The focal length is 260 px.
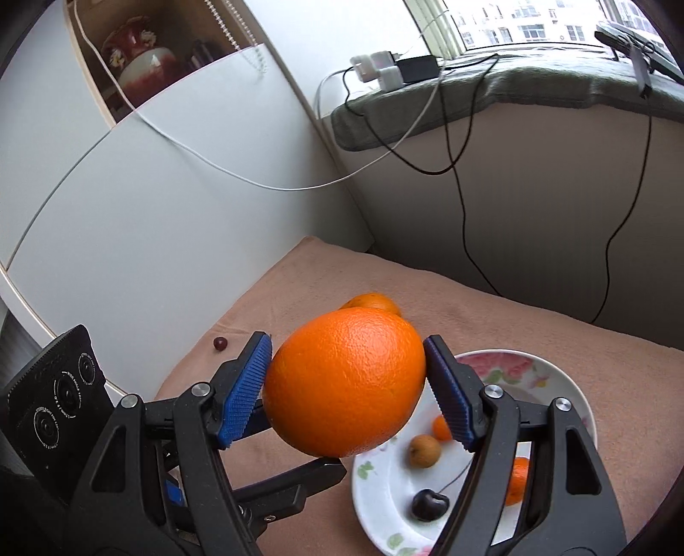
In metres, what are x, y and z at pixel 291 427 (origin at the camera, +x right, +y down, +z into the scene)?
(-0.018, 0.056, 0.081)

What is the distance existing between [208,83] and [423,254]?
20.06 inches

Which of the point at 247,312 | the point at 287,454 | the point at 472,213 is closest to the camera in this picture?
the point at 287,454

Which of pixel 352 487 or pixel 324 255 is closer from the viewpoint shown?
pixel 352 487

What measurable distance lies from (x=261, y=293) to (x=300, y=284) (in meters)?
0.082

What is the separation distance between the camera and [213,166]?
364 millimetres

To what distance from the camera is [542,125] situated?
0.607 feet

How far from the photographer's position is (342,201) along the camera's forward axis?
54.6 cm

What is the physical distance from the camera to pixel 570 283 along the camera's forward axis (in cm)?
27.1

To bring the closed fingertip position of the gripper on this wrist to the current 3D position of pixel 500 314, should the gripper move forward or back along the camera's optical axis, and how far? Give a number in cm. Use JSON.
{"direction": "forward", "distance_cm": 9.1}

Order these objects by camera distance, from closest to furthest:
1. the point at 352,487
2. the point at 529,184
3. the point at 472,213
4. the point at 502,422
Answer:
the point at 502,422, the point at 352,487, the point at 529,184, the point at 472,213

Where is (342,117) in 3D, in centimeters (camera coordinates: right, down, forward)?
(-0.1, -25.7, 39.3)

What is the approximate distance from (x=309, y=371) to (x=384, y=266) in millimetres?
274

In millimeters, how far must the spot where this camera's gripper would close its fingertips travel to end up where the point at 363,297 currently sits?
122

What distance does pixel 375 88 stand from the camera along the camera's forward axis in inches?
15.13

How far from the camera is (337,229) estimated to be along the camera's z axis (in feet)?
1.818

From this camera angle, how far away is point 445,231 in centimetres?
41.0

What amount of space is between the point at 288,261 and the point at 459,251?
301 mm

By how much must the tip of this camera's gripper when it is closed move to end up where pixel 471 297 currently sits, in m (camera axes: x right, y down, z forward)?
(0.133, -0.009, 0.123)

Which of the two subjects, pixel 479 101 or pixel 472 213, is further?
pixel 472 213

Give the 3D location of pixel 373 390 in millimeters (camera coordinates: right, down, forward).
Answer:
(10, 40, 82)

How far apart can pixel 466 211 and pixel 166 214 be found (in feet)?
1.480

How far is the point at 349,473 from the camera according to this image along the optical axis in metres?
0.175

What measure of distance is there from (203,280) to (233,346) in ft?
0.400

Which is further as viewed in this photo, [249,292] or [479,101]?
[249,292]

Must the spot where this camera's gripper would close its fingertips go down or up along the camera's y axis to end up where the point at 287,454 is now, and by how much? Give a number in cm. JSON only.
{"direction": "down", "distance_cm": 14.4}

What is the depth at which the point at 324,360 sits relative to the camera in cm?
8.7
